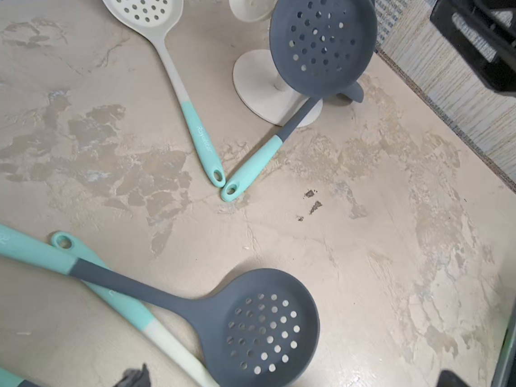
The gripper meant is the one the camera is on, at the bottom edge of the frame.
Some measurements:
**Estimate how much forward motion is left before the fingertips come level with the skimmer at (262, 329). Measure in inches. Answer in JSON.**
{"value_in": 5.5}

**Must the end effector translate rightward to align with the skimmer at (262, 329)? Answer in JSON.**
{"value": false}

